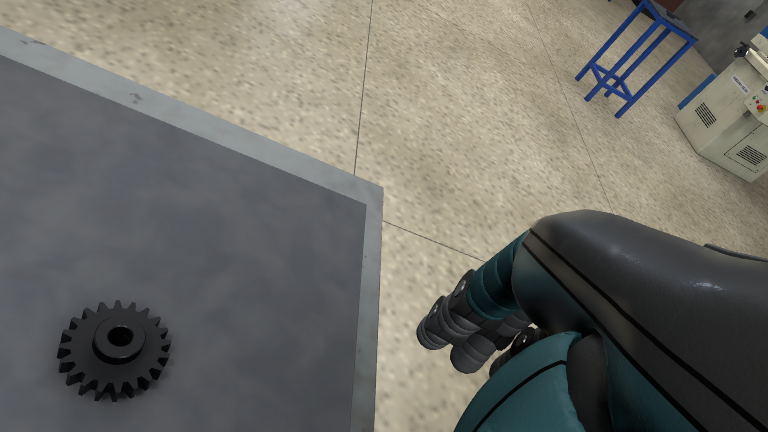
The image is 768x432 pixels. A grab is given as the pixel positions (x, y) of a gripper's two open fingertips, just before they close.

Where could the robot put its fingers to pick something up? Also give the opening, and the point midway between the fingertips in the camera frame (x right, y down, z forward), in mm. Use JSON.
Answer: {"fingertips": [[47, 336], [177, 362]], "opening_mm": 90, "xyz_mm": [-199, 99, 397]}

